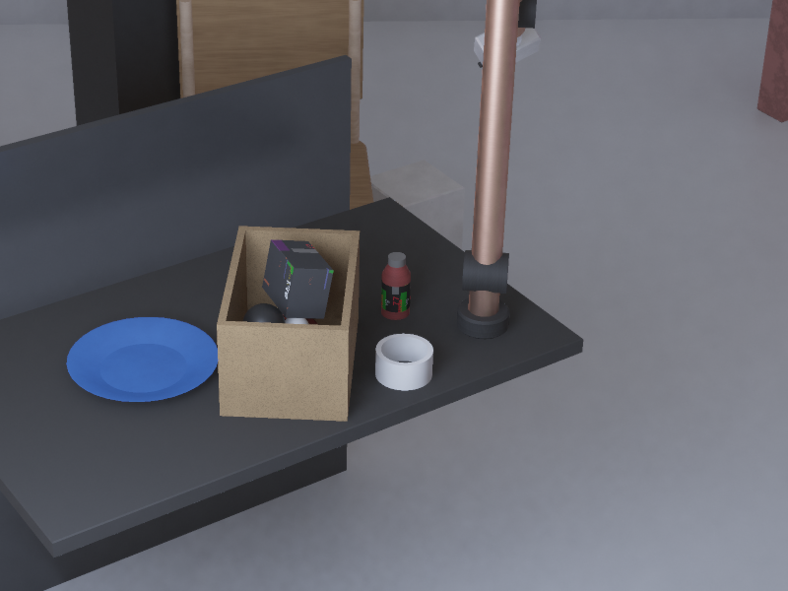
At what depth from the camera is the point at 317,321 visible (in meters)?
3.083

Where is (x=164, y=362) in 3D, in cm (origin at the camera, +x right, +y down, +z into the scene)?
(-37.3, 11.0, 296.7)

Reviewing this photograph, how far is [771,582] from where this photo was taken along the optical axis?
369.7cm

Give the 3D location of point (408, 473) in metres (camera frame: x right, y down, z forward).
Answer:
(0.031, 0.387, 3.973)

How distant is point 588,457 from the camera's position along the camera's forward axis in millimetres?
4036

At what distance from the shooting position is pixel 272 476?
3852 mm

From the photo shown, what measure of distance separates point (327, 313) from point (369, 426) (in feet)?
0.975

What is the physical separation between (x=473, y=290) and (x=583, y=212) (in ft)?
6.538

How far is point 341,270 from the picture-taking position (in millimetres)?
3041

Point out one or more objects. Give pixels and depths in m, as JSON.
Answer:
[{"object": "box", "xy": [297, 279], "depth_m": 2.846}, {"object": "plate", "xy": [142, 359], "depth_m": 2.975}]

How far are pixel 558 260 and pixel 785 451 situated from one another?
0.923 m

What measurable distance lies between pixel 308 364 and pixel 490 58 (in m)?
0.563

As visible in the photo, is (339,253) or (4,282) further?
(4,282)

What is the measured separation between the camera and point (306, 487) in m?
3.924

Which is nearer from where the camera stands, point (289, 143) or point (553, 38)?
point (289, 143)

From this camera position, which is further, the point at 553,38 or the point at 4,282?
the point at 553,38

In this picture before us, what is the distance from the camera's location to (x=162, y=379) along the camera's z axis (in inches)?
115.22

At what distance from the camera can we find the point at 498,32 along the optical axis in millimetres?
2856
